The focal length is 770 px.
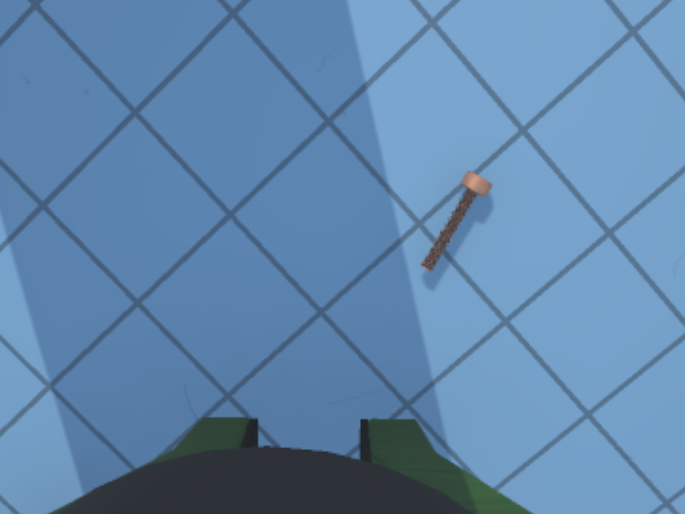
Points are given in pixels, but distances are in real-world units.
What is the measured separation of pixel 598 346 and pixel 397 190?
5.2 centimetres

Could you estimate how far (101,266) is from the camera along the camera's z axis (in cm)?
15.9

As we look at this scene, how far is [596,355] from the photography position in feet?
0.52

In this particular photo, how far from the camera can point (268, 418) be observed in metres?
0.16

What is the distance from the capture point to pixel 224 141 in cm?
15.5

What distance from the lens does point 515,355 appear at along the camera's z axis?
0.16 m

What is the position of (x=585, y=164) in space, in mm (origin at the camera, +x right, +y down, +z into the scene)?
(48, -18, 153)

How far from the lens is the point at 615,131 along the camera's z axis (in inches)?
6.01

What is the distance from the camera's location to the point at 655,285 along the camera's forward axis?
0.16m

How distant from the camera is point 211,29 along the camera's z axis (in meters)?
0.15

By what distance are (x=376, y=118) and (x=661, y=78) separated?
55 mm

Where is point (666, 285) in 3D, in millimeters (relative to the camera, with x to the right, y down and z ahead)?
(66, 6, 155)
